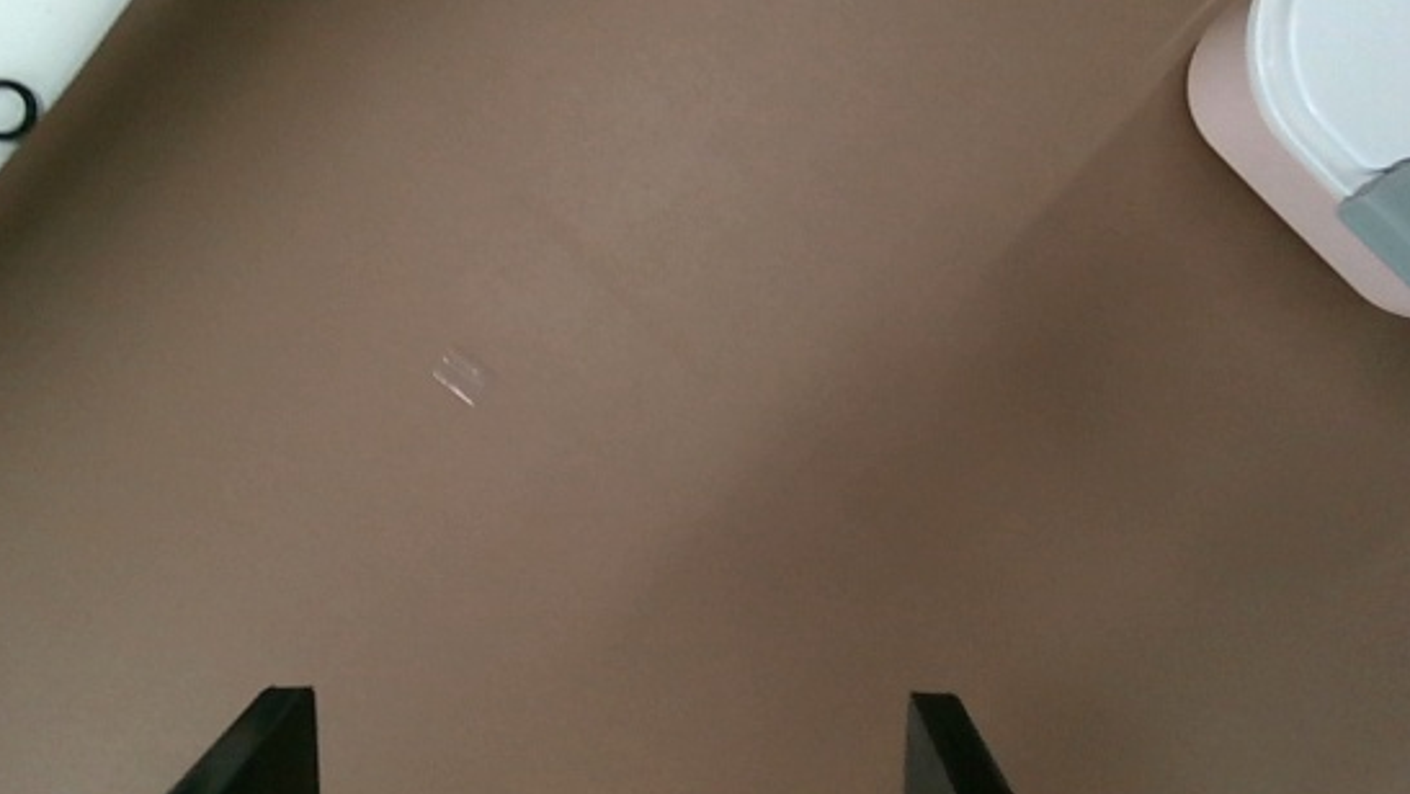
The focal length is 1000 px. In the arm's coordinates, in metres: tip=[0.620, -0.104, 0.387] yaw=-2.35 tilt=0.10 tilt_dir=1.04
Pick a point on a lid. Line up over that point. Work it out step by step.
Lid: pixel (1372, 24)
Where the gripper would land: (728, 371)
Gap right in the image ≈ 0.251 m
Gap up in the image ≈ 0.150 m
Image right, in the arm's axes = (cos(yaw), sin(yaw)) = (cos(-2.35), sin(-2.35)) = (-0.703, -0.711)
Image up, in the arm's axes = (-sin(yaw), cos(yaw)) = (0.711, -0.703)
Move = gap right · image right + gap up · image up = 0.251 · (-0.703, -0.711) + 0.150 · (0.711, -0.703) = (-0.070, -0.284) m
Target = tip + move = (0.620, -0.104) + (-0.070, -0.284) = (0.550, -0.388) m
Length of the move = √((-0.070)² + (-0.284)²) = 0.292 m
Already lined up (within 0.02 m)? 0.292 ≥ 0.02, so no
